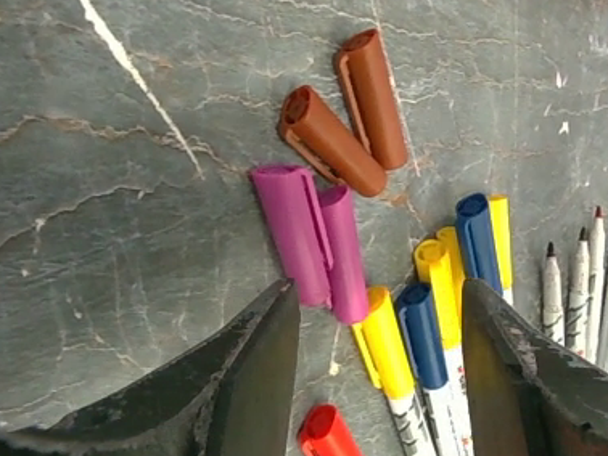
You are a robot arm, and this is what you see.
The depth of point (119, 122) is 14.0 centimetres.
The depth of point (581, 97) is 30.4 centimetres.
The depth of point (415, 243) is 22.1 centimetres.
The depth of point (145, 18) is 14.0 centimetres.
The depth of point (121, 394) is 8.9 centimetres.
The depth of point (126, 143) is 14.2 centimetres.
The picture puts point (140, 219) at a depth of 14.7 centimetres.
The estimated distance from point (126, 143) to point (140, 219) is 1.7 centimetres.
